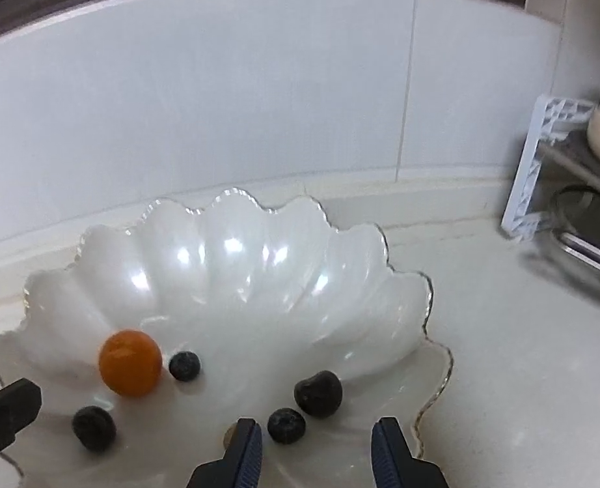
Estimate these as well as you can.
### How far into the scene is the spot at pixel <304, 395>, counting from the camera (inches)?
8.9 in

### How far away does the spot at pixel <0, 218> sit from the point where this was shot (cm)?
31.0 cm

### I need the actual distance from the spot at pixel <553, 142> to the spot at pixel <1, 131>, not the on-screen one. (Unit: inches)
19.4 in

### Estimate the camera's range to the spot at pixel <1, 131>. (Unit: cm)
26.9 cm

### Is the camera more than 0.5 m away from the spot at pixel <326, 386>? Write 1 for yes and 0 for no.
0

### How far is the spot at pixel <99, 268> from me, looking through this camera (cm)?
29.2 cm

